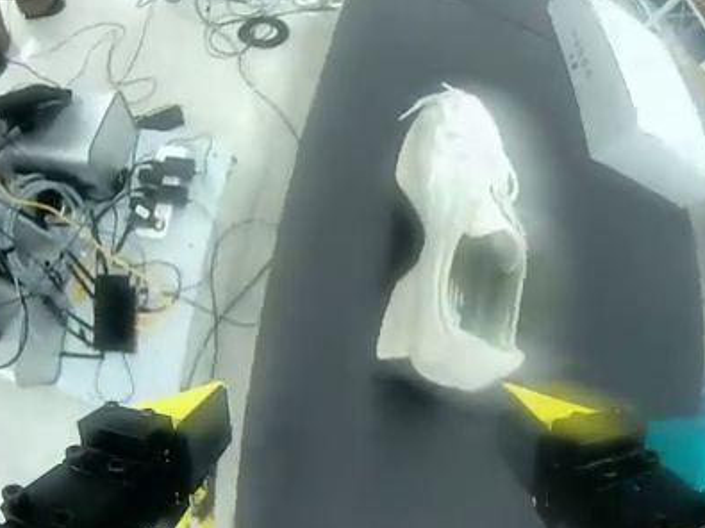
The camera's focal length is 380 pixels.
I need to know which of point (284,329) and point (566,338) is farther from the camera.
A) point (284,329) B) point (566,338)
B) point (566,338)
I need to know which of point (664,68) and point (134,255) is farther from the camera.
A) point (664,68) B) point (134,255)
B) point (134,255)
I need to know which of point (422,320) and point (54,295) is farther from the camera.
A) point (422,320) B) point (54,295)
B) point (54,295)
